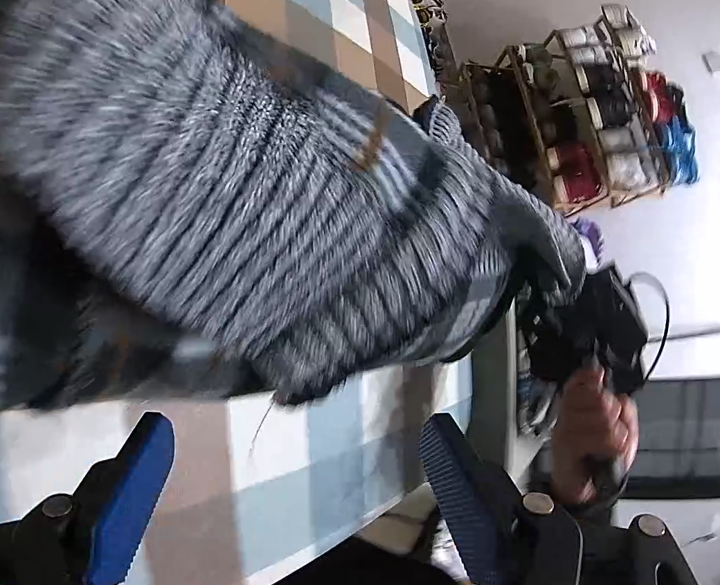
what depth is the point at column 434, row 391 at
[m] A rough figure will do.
It's roughly 0.45 meters from the lens.
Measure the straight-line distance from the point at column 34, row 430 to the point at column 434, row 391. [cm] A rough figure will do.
About 38 centimeters, straight-line.
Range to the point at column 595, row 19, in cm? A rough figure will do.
The depth is 130 centimeters.
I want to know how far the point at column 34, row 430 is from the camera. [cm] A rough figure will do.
Approximately 14 centimeters.
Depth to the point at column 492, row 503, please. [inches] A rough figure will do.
The point at column 492, row 503 sits about 3 inches away.
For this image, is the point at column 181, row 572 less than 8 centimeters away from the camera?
Nope.
